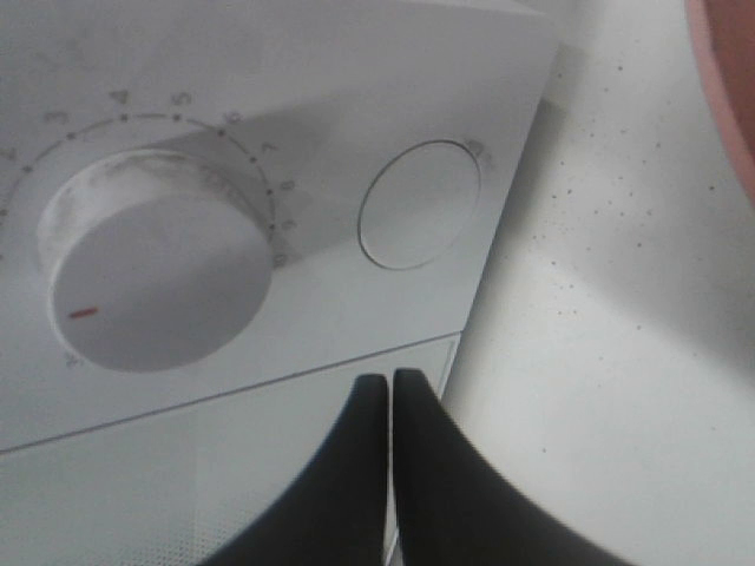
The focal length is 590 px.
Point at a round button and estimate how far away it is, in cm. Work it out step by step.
Location: (419, 205)
Endpoints: (372, 262), (466, 147)
Span in pixels = √((466 - 372)² + (262 - 147)²) = 149 px
Actual span ≈ 3.4 cm
Depth = focal length · actual span / span in pixels = 590 · 3.4 / 149 = 13.5 cm
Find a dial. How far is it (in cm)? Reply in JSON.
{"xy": [152, 277], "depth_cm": 9.4}
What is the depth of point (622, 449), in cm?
15.4
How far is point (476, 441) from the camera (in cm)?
20.2
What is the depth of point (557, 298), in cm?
16.6
